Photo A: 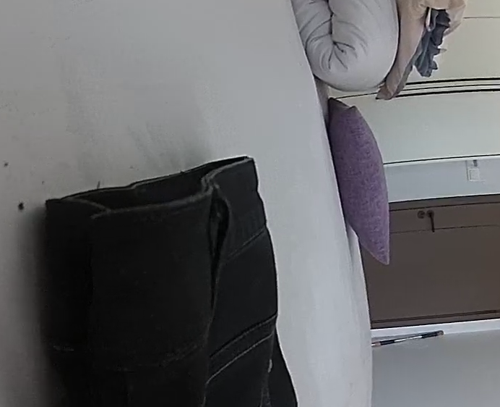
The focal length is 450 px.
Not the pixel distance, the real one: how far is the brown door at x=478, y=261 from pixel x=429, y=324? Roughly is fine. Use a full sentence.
The distance of the brown door at x=478, y=261 from pixel x=429, y=324 is about 0.6 m.
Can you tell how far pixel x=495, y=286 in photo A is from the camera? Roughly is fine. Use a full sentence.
The z-distance from the camera to pixel x=495, y=286 in photo A is 2.7 m.
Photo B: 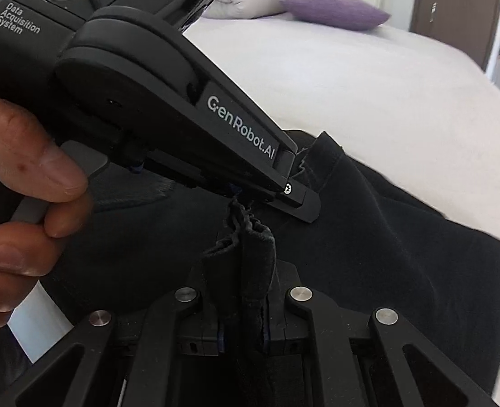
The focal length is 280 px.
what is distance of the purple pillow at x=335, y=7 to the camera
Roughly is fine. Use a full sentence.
Along the camera's viewing axis, the purple pillow at x=335, y=7 is 0.8 m out.
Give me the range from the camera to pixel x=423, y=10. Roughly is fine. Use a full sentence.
The depth at pixel x=423, y=10 is 1.7 m.
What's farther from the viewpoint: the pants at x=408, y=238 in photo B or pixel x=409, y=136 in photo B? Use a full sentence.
Comparing the pants at x=408, y=238 in photo B with pixel x=409, y=136 in photo B, the object at greater depth is pixel x=409, y=136 in photo B.
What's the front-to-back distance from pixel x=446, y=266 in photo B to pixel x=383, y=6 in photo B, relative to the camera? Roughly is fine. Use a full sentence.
Pixel x=383, y=6 in photo B is more remote from the camera than pixel x=446, y=266 in photo B by 1.6 m.
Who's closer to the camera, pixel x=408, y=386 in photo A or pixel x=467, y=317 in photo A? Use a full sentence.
Weighing pixel x=408, y=386 in photo A against pixel x=467, y=317 in photo A for camera distance, the nearer is pixel x=408, y=386 in photo A.
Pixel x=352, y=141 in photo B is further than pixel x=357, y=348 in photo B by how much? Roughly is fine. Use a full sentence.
Relative to pixel x=357, y=348 in photo B, pixel x=352, y=141 in photo B is further back by 0.2 m.
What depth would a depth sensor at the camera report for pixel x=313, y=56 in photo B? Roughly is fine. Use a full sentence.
Along the camera's viewing axis, pixel x=313, y=56 in photo B is 0.5 m out.
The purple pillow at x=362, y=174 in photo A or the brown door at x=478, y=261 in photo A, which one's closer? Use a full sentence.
Comparing how far the brown door at x=478, y=261 in photo A and the purple pillow at x=362, y=174 in photo A are from the camera, the nearer is the purple pillow.
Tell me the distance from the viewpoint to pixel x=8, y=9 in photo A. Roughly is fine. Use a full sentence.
The depth of pixel x=8, y=9 in photo A is 0.1 m.
